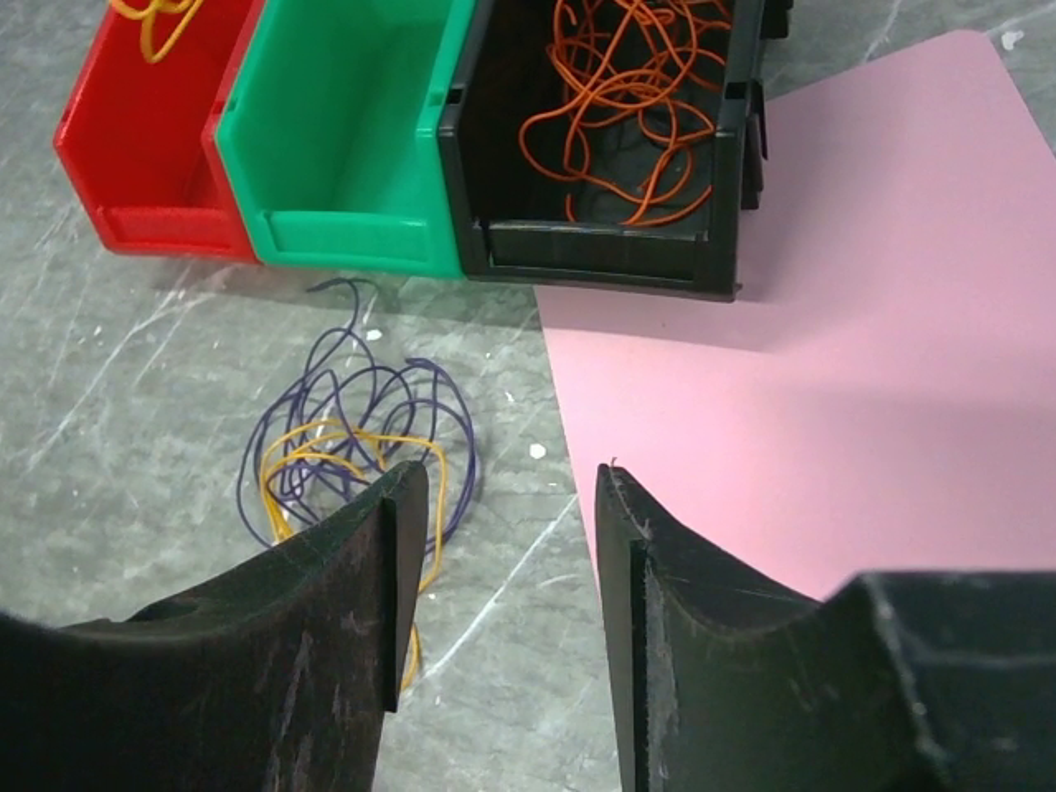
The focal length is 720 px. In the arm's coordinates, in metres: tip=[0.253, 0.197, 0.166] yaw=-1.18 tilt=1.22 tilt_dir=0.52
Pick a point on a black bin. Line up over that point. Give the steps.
Black bin: at (522, 246)
Spot straight below the gripper: (657, 557)
Gap right in the image ≈ -0.042 m
Gap up in the image ≈ 0.127 m
Image right, in the arm's axes = (cos(yaw), sin(yaw)) = (cos(-1.18), sin(-1.18)) = (0.381, -0.925)
Image up, in the arm's axes = (-sin(yaw), cos(yaw)) = (0.925, 0.381)
Move = gap right · image right + gap up · image up = -0.042 · (0.381, -0.925) + 0.127 · (0.925, 0.381) = (0.101, 0.087) m
New position = tip + move = (0.253, 0.197) + (0.101, 0.087) = (0.354, 0.284) m
Distance to move = √(0.101² + 0.087²) = 0.133 m
Lined up to begin with (within 0.02 m)? 0.133 ≥ 0.02, so no
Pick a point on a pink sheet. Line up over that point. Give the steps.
Pink sheet: at (919, 413)
Spot straight below the gripper: (657, 557)
Gap right in the image ≈ 0.104 m
Gap up in the image ≈ 0.050 m
Image right, in the arm's axes = (cos(yaw), sin(yaw)) = (cos(-1.18), sin(-1.18)) = (0.381, -0.925)
Image up, in the arm's axes = (-sin(yaw), cos(yaw)) = (0.925, 0.381)
Move = gap right · image right + gap up · image up = 0.104 · (0.381, -0.925) + 0.050 · (0.925, 0.381) = (0.086, -0.077) m
New position = tip + move = (0.253, 0.197) + (0.086, -0.077) = (0.339, 0.120) m
Distance to move = √(0.086² + (-0.077)²) = 0.115 m
Lined up to begin with (within 0.02 m)? 0.115 ≥ 0.02, so no
